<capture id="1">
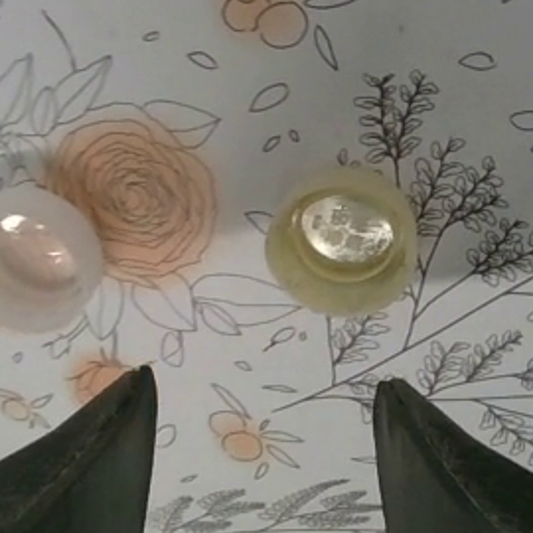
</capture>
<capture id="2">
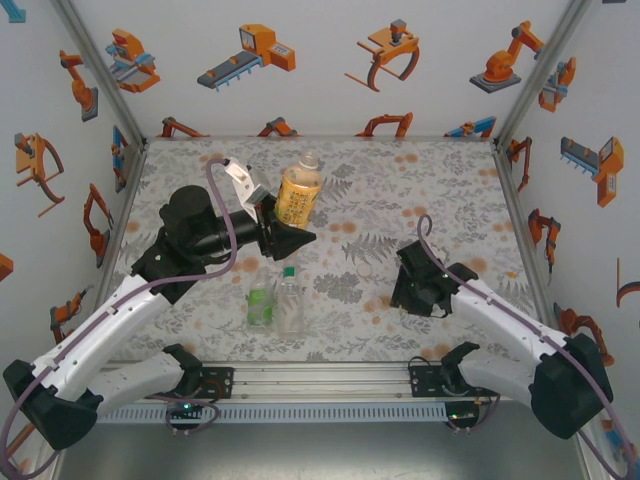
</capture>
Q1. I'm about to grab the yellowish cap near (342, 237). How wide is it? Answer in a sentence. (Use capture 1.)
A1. A grasp on the yellowish cap near (342, 237) requires a jaw opening of about 3.1 cm.

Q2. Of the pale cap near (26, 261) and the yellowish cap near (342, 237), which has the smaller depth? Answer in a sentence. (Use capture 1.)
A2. Between the pale cap near (26, 261) and the yellowish cap near (342, 237), the one that comes first in depth is the yellowish cap.

